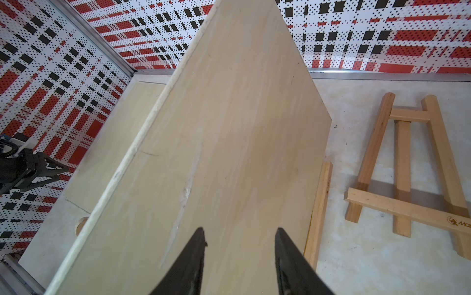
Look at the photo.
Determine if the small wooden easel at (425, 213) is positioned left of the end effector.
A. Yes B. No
B.
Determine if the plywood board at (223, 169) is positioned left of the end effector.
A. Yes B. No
A.
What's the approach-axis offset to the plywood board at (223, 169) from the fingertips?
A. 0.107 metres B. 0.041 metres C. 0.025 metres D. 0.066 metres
D.
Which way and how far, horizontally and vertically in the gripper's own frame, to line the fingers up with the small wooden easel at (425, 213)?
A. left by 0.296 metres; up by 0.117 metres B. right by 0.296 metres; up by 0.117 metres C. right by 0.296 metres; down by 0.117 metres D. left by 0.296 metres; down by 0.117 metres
C.
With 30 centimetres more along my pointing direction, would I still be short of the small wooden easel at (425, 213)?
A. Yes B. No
B.
